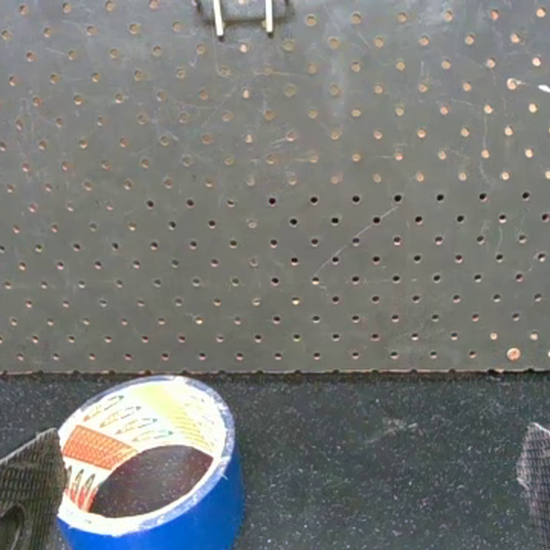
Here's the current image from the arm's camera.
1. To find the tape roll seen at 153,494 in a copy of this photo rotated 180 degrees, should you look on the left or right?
Right.
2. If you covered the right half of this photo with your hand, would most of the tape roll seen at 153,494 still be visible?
Yes.
